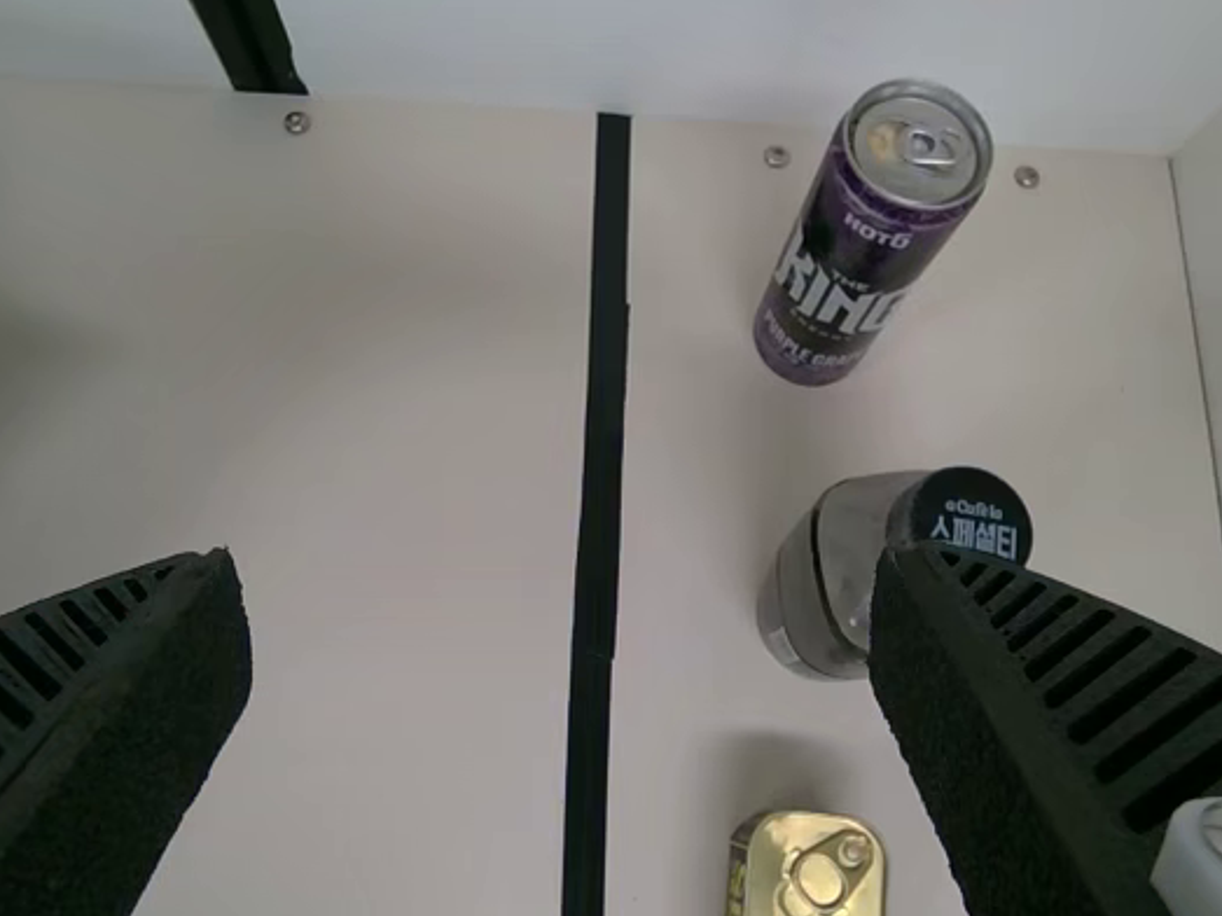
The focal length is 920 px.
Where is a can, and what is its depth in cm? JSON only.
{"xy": [907, 162], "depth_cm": 32.2}
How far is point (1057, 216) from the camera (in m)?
0.499
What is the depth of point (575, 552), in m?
0.429
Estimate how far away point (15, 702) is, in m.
0.081
